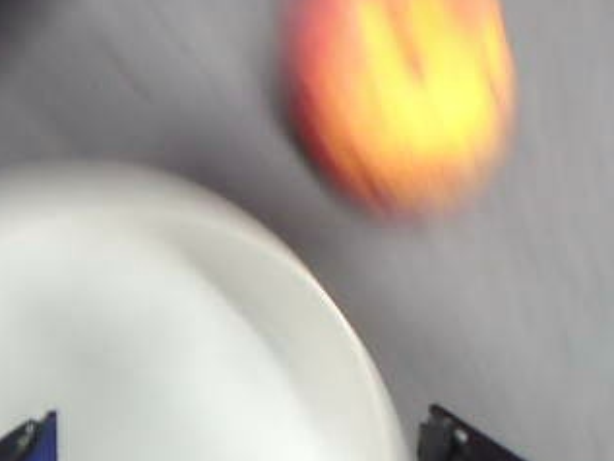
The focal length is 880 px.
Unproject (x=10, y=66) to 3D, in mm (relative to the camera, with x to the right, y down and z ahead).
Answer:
(-121, -67, 355)

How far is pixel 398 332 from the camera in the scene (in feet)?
0.995

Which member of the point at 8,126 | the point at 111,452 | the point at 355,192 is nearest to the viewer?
the point at 111,452

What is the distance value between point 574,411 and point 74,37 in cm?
23.7

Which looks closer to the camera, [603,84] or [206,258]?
[206,258]

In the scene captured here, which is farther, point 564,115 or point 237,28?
point 237,28

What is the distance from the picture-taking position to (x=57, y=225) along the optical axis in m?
0.319

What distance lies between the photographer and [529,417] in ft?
0.951

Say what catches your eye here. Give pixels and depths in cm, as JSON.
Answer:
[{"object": "apple", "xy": [399, 61], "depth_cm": 30.1}, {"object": "plate", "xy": [90, 432], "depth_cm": 29.2}]

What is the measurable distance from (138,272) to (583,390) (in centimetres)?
15.5

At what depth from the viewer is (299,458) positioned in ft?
0.922

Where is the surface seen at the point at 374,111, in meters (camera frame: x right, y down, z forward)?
(0.022, -0.040, 0.297)

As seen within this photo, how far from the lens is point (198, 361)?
296mm

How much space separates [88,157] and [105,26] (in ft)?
0.193

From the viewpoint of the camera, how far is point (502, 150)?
323 millimetres

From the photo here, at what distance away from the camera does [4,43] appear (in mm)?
358

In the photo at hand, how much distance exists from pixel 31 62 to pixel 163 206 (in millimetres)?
91

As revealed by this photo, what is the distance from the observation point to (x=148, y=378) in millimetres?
296
